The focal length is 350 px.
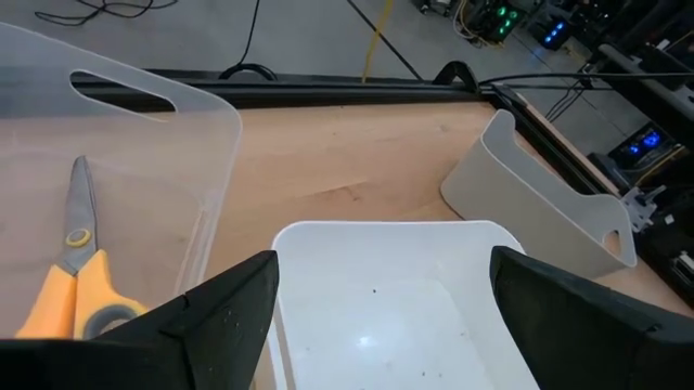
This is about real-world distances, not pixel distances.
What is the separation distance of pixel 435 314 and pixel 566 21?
5858mm

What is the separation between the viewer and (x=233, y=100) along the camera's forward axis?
34.0 centimetres

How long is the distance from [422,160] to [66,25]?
181.2cm

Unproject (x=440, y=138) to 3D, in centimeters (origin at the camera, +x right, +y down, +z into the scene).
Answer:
(12.8, -8.6, 49.7)

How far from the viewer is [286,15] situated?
2.498 m

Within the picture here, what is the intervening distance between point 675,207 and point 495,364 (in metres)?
0.493

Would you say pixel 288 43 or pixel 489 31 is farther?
pixel 489 31

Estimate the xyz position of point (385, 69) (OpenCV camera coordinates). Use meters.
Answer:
(0.273, -0.992, 2.692)

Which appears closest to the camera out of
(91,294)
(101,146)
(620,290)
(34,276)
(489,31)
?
(91,294)

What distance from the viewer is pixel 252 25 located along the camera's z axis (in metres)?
2.149

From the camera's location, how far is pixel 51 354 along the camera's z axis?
36 mm

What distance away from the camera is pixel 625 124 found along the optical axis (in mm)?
3891

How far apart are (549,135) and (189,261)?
0.659 meters

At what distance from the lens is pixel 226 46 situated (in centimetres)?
193.2

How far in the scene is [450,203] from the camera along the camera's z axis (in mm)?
400

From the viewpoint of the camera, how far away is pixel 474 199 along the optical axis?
0.379 meters

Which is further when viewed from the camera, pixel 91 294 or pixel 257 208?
pixel 257 208
